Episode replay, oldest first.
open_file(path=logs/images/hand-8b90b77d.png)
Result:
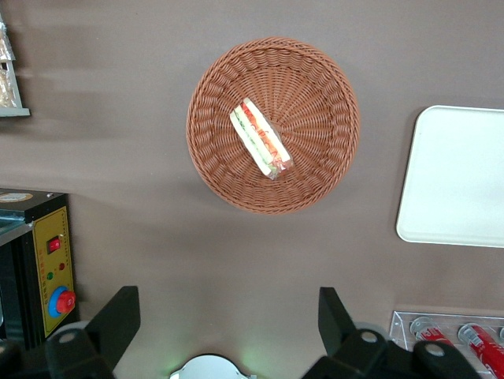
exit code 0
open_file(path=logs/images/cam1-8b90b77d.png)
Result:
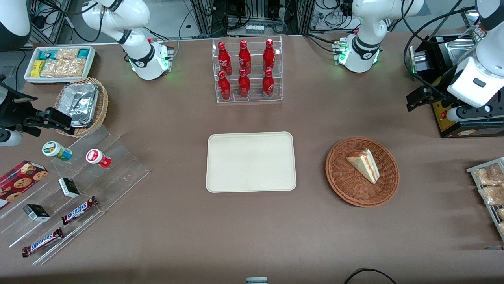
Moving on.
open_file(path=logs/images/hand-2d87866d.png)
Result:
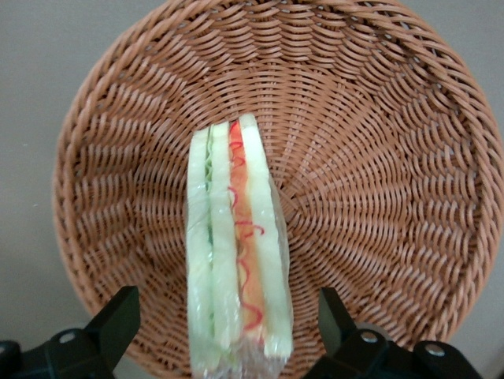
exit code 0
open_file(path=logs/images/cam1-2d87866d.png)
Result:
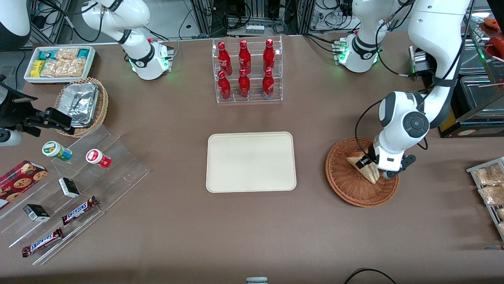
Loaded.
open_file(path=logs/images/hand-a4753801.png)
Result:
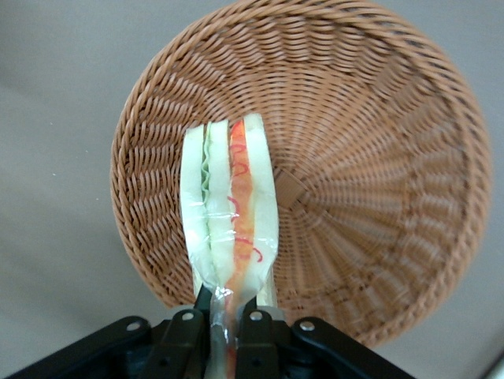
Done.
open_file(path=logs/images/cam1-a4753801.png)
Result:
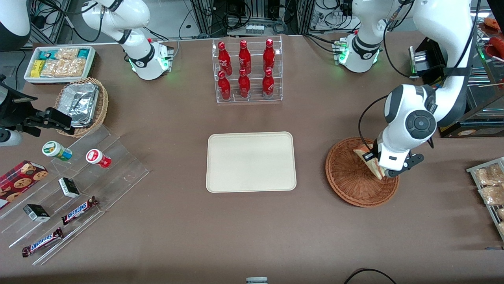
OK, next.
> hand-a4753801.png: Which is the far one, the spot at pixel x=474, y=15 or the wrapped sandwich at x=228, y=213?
The spot at pixel x=474, y=15
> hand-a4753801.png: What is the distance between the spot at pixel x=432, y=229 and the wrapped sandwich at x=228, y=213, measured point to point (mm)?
187 millimetres
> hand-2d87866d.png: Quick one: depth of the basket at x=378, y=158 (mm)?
227 millimetres
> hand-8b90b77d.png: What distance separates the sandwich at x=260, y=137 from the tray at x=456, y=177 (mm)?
399 millimetres
